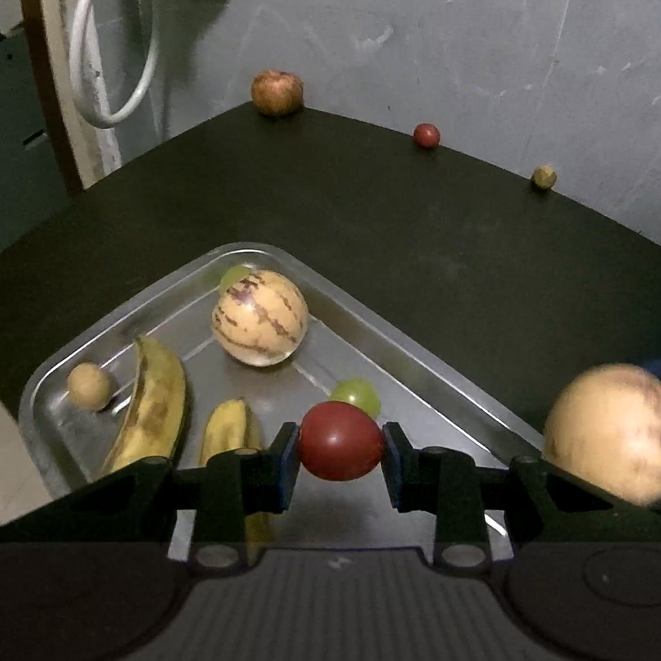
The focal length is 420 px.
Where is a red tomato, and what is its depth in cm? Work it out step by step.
Pixel: (339, 439)
Opposite edges: (335, 481), (347, 403)
Span in pixels = sqrt((347 - 335)^2 + (481 - 403)^2) = 79 px
Actual span: about 2.8 cm
Distance = focal length * actual span / span in pixels = 420 * 2.8 / 79 = 14.9 cm
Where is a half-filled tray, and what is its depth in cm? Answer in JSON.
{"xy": [393, 348], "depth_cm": 24.4}
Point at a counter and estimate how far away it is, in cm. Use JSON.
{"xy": [450, 234], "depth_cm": 34.5}
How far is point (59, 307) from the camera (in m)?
0.264
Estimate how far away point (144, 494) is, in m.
0.076
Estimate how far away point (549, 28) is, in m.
0.303
